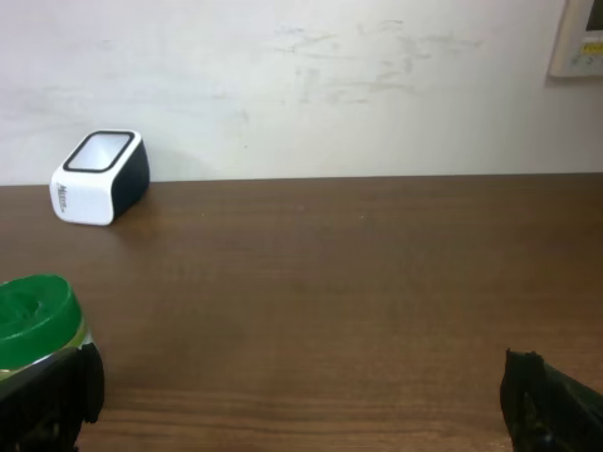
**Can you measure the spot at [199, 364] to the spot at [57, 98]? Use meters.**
It's about 0.478m.

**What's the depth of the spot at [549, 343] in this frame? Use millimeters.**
Roughly 329mm.

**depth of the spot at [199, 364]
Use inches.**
It's 12.4in away.

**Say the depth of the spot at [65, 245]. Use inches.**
Depth: 18.7in.

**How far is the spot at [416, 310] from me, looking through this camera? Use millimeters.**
About 365mm.

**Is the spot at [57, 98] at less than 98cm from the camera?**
Yes

